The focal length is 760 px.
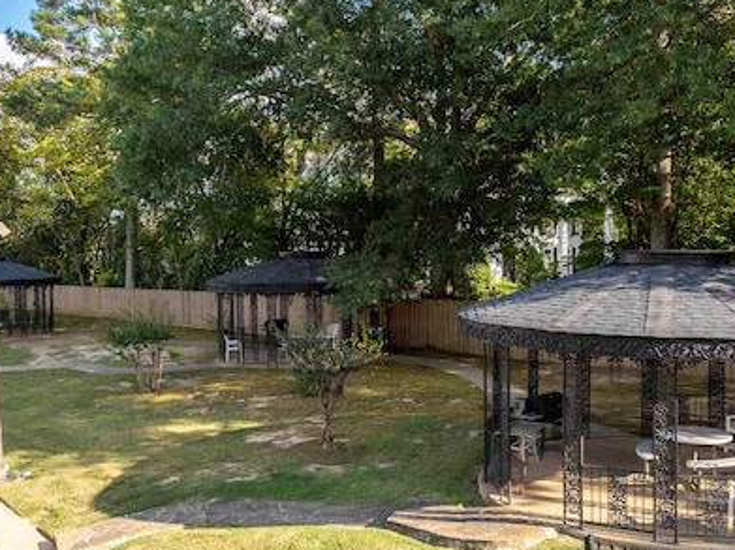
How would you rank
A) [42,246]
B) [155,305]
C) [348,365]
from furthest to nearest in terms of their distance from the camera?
[42,246], [155,305], [348,365]

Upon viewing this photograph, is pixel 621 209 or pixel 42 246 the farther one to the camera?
pixel 42 246

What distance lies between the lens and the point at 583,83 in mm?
15702

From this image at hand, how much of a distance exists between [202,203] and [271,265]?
3.05m

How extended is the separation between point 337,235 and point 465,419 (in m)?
13.5

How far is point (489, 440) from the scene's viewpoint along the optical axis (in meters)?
10.2

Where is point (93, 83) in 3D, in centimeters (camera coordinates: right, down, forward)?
(-1163, -811, 3316)

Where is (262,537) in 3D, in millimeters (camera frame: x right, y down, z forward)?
(-1198, 3005, 8617)

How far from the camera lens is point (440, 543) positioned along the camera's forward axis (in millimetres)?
8187

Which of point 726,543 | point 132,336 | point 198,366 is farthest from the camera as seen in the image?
point 198,366

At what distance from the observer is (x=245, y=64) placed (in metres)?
19.4

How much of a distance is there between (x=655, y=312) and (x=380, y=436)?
20.4ft

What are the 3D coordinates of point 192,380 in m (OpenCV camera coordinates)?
(-4.51, 2.73, 19.77)

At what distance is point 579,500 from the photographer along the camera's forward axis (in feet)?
27.6

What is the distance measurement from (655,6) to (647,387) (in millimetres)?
7139

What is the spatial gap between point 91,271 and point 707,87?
3542cm

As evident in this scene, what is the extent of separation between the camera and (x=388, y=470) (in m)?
11.2

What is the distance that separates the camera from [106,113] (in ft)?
83.3

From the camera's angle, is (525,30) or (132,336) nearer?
(525,30)

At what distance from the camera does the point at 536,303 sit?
961 cm

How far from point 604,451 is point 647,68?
7.35m

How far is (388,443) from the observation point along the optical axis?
41.7 ft

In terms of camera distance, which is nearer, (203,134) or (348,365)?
(348,365)
